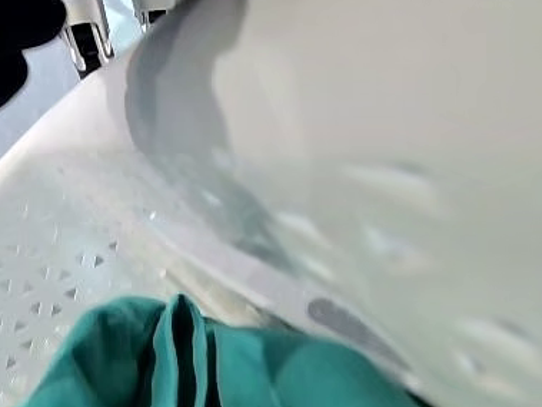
Tell me the distance from the viewpoint to the surface at 345,218.
A. 10.3 centimetres
B. 20.8 centimetres
=> A
Do you think the surface at 36,171 or the surface at 311,20 is closer to the camera?
A. the surface at 36,171
B. the surface at 311,20
=> B
Tell me how far it is between the surface at 316,152 and the surface at 36,171.
A. 10.3 centimetres
B. 19.7 centimetres
C. 38.0 centimetres
D. 5.3 centimetres
=> A
How far away from the viewer does the surface at 308,293 sit?
A. 11.6 centimetres
B. 25.4 centimetres
=> A
Let me know the depth of the surface at 250,211.
A. 28.5 centimetres
B. 18.0 centimetres
C. 11.4 centimetres
D. 7.2 centimetres
=> C
Any idea how far the surface at 386,19 is from the surface at 308,293?
A. 6.7 centimetres
B. 3.5 centimetres
=> A
If I'm looking through this camera, how far away is the surface at 316,152?
A. 6.8 centimetres
B. 4.4 centimetres
C. 10.6 centimetres
=> C
